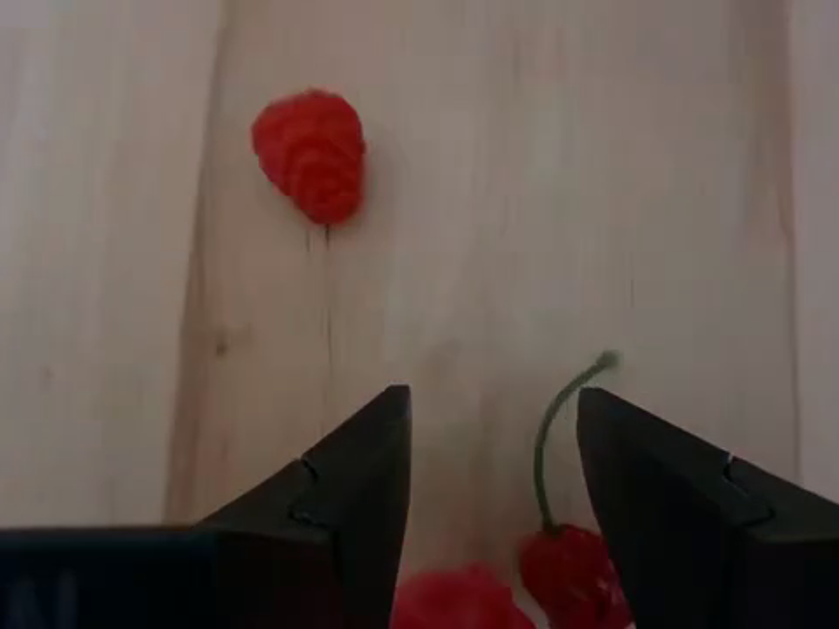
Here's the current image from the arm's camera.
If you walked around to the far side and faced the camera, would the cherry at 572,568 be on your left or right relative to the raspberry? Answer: Left
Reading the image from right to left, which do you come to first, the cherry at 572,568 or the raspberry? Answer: The cherry
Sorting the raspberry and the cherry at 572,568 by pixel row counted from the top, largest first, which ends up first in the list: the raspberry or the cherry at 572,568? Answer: The cherry
